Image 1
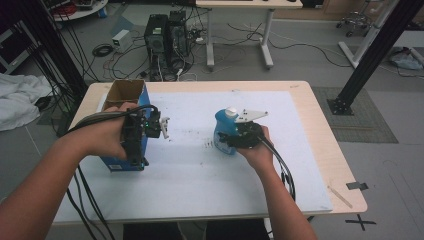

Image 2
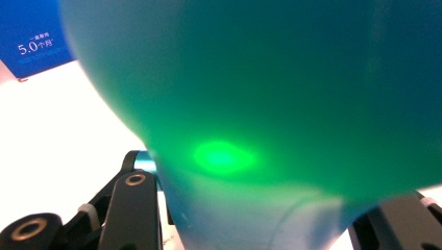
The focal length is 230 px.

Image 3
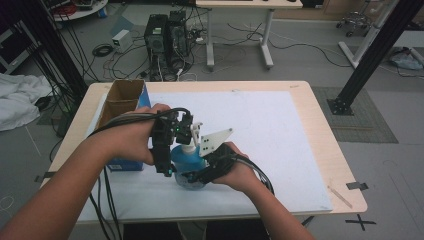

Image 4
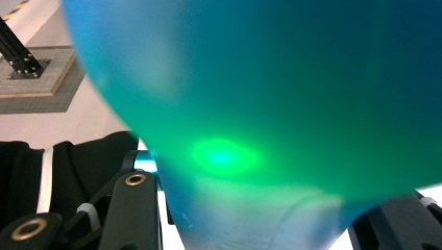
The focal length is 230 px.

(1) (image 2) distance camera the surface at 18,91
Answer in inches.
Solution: 9.1 in
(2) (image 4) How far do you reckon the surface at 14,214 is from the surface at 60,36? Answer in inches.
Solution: 85.2 in
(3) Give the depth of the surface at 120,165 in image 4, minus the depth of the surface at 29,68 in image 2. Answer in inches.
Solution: 3.0 in
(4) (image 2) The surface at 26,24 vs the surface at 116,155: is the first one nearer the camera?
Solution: no
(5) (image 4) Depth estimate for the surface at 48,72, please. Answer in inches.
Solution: 64.5 in
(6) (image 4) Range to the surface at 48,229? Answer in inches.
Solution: 2.2 in
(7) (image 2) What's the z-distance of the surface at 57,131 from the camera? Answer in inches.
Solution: 7.8 in
